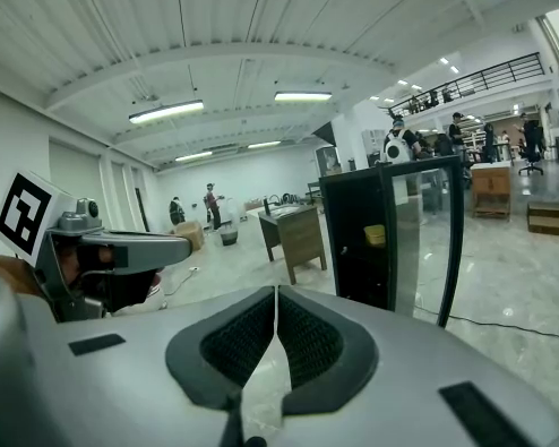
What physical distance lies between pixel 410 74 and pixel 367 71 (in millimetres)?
840

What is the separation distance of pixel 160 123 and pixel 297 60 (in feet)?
9.71

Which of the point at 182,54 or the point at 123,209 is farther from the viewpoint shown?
the point at 123,209

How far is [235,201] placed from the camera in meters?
5.33

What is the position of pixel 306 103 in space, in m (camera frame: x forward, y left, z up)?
(3.677, -0.694, 3.019)

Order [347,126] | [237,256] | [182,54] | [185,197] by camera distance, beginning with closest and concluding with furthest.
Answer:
[182,54], [237,256], [347,126], [185,197]

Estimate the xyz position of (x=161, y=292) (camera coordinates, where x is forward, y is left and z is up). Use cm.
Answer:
(162.6, 129.2, -79.4)

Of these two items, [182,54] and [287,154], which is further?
[287,154]

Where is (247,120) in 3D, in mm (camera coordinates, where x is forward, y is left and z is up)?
(3860, 830, 2631)

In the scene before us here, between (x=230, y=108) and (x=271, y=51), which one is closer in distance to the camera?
(x=271, y=51)

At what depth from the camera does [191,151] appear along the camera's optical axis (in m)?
4.61

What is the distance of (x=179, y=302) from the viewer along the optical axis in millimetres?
1834

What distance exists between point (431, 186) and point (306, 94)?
299.2 cm

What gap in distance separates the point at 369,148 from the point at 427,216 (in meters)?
5.01

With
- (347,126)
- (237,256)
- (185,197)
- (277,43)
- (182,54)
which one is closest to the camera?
(182,54)

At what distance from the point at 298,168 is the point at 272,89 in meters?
3.09

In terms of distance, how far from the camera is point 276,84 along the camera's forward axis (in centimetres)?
255.0

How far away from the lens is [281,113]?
3578mm

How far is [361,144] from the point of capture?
382.3 centimetres

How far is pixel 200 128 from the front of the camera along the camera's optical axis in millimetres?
3629

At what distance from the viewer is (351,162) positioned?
4.42 m

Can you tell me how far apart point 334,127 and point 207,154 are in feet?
13.34

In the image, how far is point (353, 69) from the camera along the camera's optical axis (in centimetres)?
229.1
